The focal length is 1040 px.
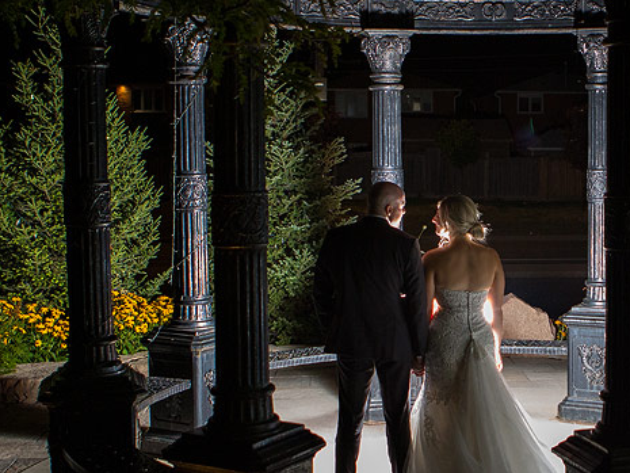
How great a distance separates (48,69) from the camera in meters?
11.5

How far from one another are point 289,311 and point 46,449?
4.46m

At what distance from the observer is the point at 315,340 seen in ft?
40.6

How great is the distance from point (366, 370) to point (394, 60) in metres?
3.26

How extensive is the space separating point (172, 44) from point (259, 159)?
10.1ft

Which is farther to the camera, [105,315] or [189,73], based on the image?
[189,73]

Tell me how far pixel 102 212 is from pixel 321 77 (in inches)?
105

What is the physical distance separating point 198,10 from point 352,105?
42.1 meters

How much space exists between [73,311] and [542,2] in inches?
188

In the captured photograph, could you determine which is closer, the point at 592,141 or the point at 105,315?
the point at 105,315

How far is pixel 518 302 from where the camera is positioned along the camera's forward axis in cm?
1175

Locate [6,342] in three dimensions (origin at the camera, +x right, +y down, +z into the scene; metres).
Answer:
(-2.76, 0.95, 10.23)

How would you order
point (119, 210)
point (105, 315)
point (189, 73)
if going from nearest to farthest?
point (105, 315)
point (189, 73)
point (119, 210)

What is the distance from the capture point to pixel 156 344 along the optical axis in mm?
8537

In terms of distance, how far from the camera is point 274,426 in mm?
5096

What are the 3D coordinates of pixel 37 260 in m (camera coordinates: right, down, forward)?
(-2.76, 0.23, 11.31)

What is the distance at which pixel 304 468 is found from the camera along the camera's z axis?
5171 millimetres

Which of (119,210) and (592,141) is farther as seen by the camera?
(119,210)

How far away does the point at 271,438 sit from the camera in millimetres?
5020

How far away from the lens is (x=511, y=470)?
6365 mm

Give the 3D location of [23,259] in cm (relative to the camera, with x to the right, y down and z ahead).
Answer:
(-292, 22, 1141)

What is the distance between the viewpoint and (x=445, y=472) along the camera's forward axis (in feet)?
21.1

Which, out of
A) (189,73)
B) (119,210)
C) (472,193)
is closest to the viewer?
(189,73)
